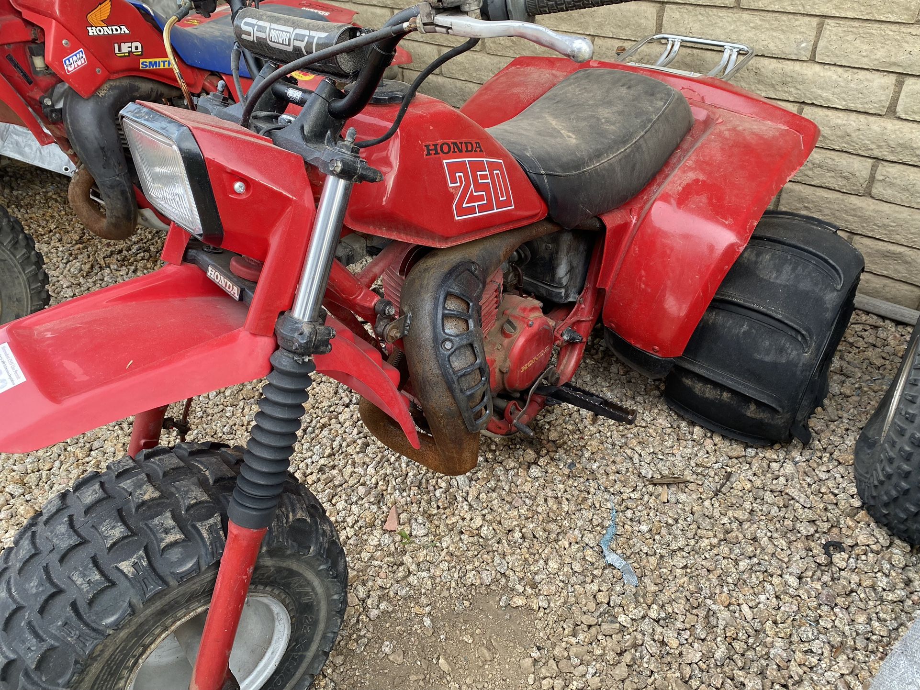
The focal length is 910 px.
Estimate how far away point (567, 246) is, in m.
1.734
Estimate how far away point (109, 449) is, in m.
2.007
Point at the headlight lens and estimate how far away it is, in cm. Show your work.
Pixel: (171, 171)
Edge pixels: (130, 103), (215, 243)
Span in the image = sqrt((215 - 130)^2 + (243 - 103)^2) = 164 px
Physical span ≈ 19.7 cm
Distance = focal length * physical span / span in the image = 910 * 19.7 / 164 = 109.3 cm
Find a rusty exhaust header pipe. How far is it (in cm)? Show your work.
Pixel: (431, 336)
Edge pixels: (416, 461), (475, 240)
Span in the image = sqrt((475 - 416)^2 + (461 - 240)^2) = 229 px
Physical span ≈ 35.5 cm
Distance = focal length * physical span / span in the image = 910 * 35.5 / 229 = 141.1 cm
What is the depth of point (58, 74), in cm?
215.4
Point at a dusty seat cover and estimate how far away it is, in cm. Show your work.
Pixel: (595, 139)
Edge pixels: (523, 168), (685, 102)
Span in the image = sqrt((685 - 523)^2 + (168 - 102)^2) = 175 px
Physical span ≈ 31.7 cm
Distance = focal length * physical span / span in the image = 910 * 31.7 / 175 = 164.8 cm
